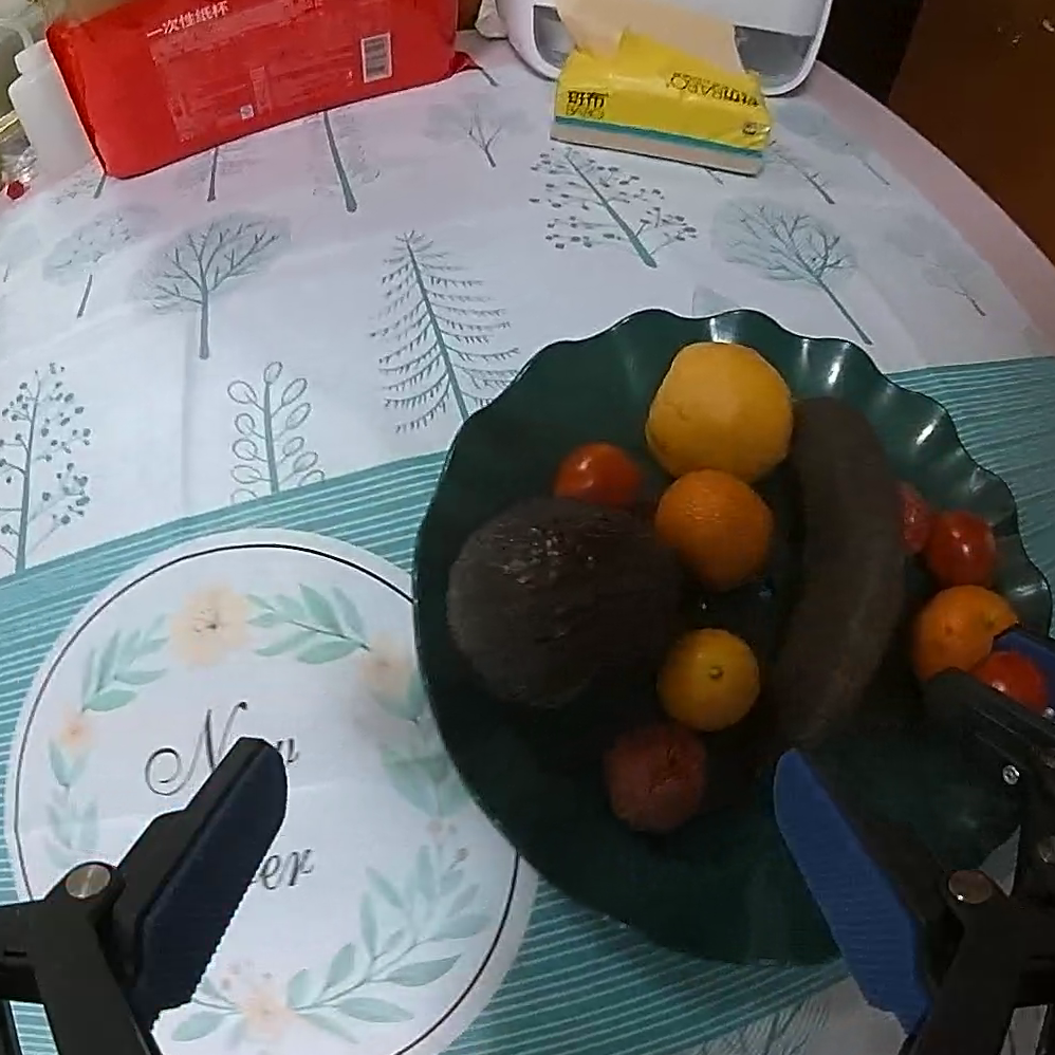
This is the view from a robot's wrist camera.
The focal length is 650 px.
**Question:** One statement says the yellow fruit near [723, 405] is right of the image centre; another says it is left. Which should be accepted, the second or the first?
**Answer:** the first

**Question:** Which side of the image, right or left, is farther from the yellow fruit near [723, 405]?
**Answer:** left

